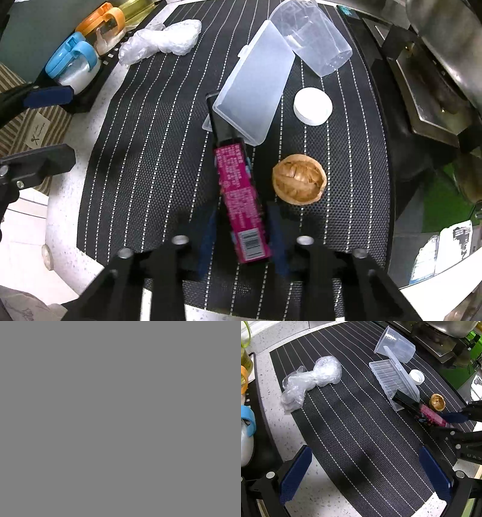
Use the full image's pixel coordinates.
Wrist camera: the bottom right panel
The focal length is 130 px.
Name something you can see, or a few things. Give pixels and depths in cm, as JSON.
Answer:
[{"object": "striped mat", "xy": [355, 424], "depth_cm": 19.4}, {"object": "crumpled plastic bag", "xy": [312, 381], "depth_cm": 18.1}, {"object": "pink box", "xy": [430, 413], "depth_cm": 18.5}]

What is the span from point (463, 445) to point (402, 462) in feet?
0.297

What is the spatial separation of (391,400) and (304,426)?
14.4 cm

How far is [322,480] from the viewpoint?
0.159 meters

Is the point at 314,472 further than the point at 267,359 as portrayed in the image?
No

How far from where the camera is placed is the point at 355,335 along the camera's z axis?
11.05 inches

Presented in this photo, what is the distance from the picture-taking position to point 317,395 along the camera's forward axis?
8.06 inches

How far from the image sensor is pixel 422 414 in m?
0.186

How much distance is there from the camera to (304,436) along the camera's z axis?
0.178m

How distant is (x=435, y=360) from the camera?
0.897 feet

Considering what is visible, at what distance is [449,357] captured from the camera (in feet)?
0.929

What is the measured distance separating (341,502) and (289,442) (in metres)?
0.112

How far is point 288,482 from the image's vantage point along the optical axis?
6.9 cm

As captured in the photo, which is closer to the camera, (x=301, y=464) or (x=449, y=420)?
(x=301, y=464)

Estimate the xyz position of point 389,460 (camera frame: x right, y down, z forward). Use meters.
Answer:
(0.040, 0.059, 0.179)

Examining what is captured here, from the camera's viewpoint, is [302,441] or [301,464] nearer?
[301,464]

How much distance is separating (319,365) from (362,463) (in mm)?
159

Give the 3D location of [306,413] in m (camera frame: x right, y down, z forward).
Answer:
(-0.086, -0.008, 0.192)
